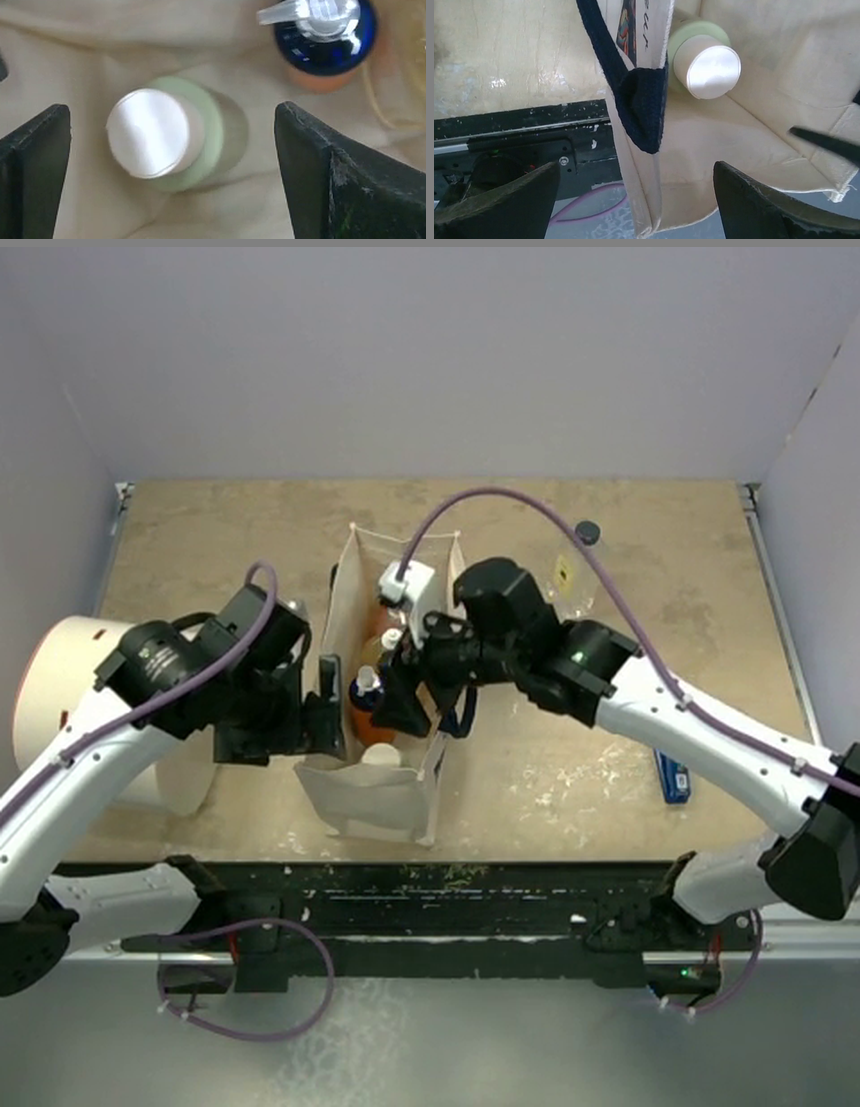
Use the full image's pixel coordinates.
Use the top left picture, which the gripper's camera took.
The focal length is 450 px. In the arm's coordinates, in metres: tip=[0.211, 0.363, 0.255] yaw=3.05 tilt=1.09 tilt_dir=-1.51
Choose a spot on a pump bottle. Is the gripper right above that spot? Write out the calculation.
Pump bottle: pixel (325, 24)
Spot straight below the gripper: (253, 130)
Offset right in the image ≈ 0.053 m
Offset up in the image ≈ 0.042 m
Image right, in the arm's axes = (cos(yaw), sin(yaw)) = (cos(3.05), sin(3.05)) = (-0.996, 0.091)
Image up, in the arm's axes = (-sin(yaw), cos(yaw)) = (-0.091, -0.996)
Move = offset right × image right + offset up × image up = 0.053 × (-0.996, 0.091) + 0.042 × (-0.091, -0.996) = (-0.057, -0.037) m
Target = tip + move = (0.211, 0.363) + (-0.057, -0.037) = (0.154, 0.326) m
Length of the move = √((-0.057)² + (-0.037)²) = 0.068 m
Lined up (within 0.02 m)? 0.068 ≥ 0.02, so no
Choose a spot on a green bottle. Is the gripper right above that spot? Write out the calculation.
Green bottle: pixel (167, 134)
Spot straight below the gripper: (253, 130)
Offset right in the image ≈ -0.027 m
Offset up in the image ≈ -0.006 m
Image right, in the arm's axes = (cos(yaw), sin(yaw)) = (cos(3.05), sin(3.05)) = (-0.996, 0.091)
Image up, in the arm's axes = (-sin(yaw), cos(yaw)) = (-0.091, -0.996)
Move = offset right × image right + offset up × image up = -0.027 × (-0.996, 0.091) + (-0.006) × (-0.091, -0.996) = (0.027, 0.004) m
Target = tip + move = (0.211, 0.363) + (0.027, 0.004) = (0.238, 0.367) m
Length of the move = √(0.027² + 0.004²) = 0.027 m
Lined up (within 0.02 m)? 0.027 ≥ 0.02, so no
